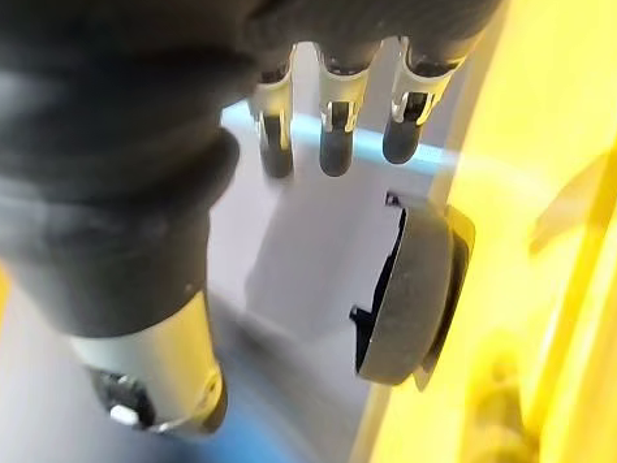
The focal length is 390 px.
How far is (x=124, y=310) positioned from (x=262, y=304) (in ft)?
2.720

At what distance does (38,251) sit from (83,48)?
38 millimetres

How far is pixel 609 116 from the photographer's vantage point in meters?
0.130

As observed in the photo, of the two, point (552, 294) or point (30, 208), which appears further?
point (552, 294)

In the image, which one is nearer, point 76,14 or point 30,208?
point 76,14

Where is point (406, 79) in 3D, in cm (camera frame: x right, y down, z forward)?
(3.3, -5.1, 13.4)

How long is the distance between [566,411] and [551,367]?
0.044ft

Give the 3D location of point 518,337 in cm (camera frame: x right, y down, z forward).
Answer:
(7.9, 4.0, 14.8)

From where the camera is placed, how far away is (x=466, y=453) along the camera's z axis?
155 millimetres

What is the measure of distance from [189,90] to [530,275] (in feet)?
0.483

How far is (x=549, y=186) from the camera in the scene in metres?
0.156

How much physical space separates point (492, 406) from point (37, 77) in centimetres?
16.9

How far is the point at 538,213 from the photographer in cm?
16.0

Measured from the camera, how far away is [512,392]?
0.468 feet

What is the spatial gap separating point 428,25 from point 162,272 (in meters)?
0.074

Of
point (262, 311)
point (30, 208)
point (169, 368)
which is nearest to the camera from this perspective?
point (30, 208)

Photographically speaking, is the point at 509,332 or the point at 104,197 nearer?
the point at 104,197

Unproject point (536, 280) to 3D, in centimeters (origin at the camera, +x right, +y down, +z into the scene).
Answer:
(8.5, 1.8, 14.8)

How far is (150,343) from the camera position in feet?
0.315

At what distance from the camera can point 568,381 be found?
12.4cm

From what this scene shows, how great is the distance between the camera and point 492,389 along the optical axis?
0.516ft

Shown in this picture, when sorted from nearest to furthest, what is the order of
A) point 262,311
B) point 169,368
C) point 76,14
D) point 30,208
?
point 76,14
point 30,208
point 169,368
point 262,311

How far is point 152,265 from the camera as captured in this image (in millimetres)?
77
